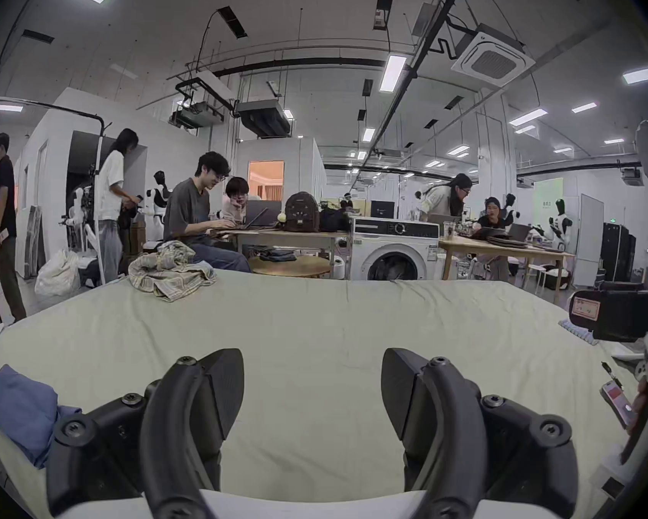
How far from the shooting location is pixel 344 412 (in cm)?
28.6

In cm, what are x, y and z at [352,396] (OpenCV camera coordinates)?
(5.0, 22.9, 32.0)

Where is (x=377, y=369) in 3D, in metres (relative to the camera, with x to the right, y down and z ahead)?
(0.107, 0.217, 0.390)

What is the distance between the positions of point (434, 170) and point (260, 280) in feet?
28.110

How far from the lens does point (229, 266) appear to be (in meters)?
1.370

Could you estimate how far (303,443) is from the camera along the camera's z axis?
22.4cm

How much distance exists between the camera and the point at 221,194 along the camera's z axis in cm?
534.7

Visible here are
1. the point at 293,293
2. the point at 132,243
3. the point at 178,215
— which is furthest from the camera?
the point at 132,243

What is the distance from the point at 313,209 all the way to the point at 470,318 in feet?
3.652

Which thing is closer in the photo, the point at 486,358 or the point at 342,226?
the point at 486,358

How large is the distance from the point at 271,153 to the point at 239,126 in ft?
4.480

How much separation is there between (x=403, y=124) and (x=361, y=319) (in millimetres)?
8624

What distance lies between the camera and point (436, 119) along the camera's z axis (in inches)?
253.30

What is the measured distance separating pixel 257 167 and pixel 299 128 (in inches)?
93.78

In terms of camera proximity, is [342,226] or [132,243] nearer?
[342,226]

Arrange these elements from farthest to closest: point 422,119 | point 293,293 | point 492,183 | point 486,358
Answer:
point 422,119 → point 492,183 → point 293,293 → point 486,358

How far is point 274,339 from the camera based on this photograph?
1.557 ft

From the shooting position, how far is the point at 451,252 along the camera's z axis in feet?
4.480

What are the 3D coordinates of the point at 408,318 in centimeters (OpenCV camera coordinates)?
(25.4, 17.7, 61.0)

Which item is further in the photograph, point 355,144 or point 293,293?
point 355,144

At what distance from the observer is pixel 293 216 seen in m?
1.394

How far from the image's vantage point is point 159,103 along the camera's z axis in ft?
12.184

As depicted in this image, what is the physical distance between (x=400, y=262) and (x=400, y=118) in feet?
25.245
